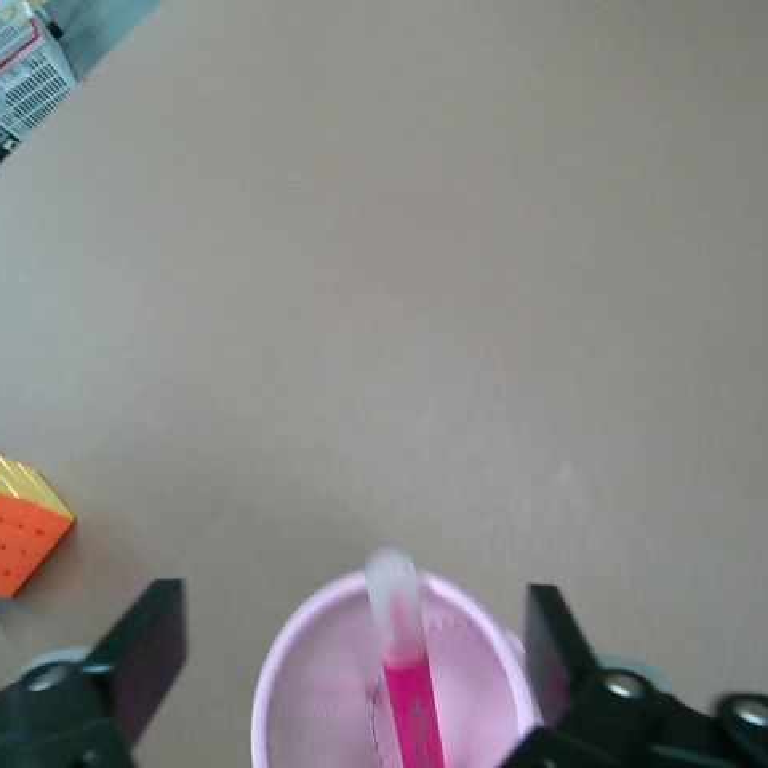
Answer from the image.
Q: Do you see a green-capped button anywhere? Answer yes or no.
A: No
